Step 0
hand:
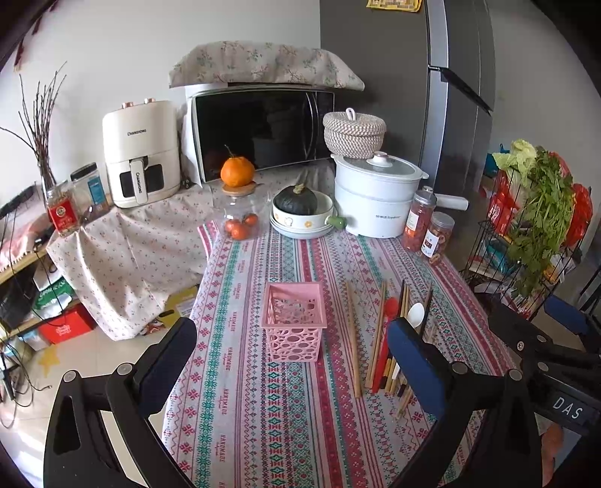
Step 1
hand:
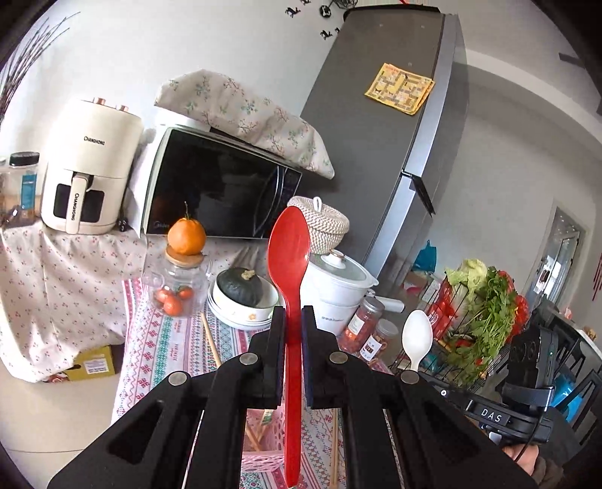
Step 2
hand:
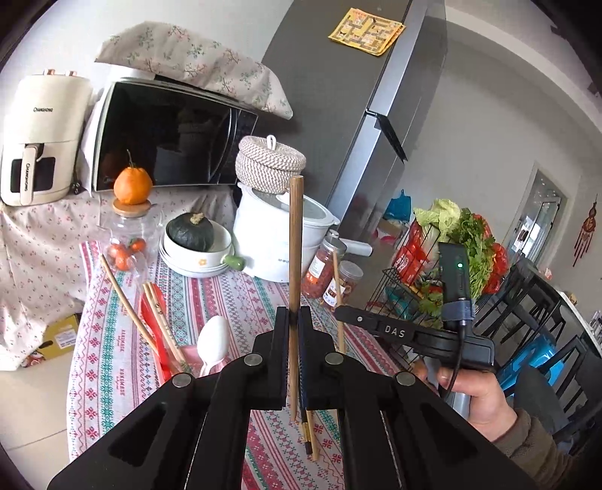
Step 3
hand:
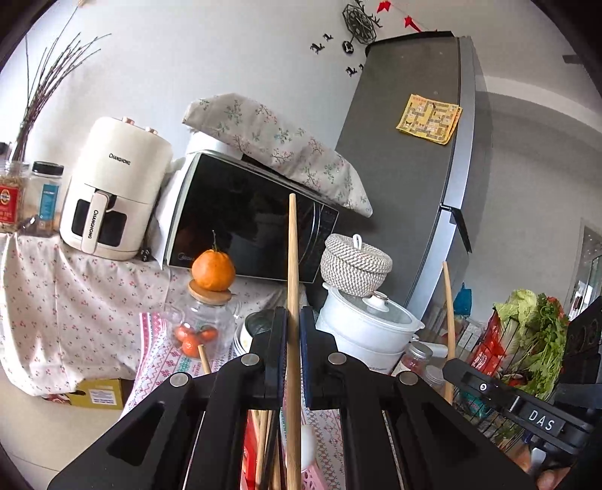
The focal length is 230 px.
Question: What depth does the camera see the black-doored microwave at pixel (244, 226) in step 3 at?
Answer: Roughly 531 mm

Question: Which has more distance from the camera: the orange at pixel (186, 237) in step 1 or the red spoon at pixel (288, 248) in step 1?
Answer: The orange

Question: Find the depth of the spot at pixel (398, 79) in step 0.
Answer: Roughly 568 mm

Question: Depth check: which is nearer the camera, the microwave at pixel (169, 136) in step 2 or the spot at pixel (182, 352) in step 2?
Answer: The spot at pixel (182, 352) in step 2

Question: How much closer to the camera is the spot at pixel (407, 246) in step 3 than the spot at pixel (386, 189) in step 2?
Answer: 484 mm

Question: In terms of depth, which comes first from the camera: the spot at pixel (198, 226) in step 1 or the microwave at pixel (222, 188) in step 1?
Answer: The spot at pixel (198, 226) in step 1

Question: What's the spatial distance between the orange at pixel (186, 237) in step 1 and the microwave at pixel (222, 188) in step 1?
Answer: Roughly 201 mm

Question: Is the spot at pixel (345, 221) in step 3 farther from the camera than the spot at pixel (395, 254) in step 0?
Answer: Yes

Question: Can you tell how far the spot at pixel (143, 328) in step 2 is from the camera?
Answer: Roughly 182 mm

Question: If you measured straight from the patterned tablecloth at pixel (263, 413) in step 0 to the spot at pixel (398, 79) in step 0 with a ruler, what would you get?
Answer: Roughly 969 mm

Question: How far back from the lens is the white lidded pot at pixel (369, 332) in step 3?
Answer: Roughly 408 mm

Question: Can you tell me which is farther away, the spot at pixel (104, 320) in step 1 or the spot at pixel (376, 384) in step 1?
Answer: The spot at pixel (104, 320) in step 1

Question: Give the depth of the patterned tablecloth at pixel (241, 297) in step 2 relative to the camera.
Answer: Roughly 473 mm

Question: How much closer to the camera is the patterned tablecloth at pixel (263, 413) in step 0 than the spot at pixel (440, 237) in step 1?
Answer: 2322 mm

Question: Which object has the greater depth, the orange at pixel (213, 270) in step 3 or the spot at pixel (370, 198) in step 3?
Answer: The spot at pixel (370, 198) in step 3

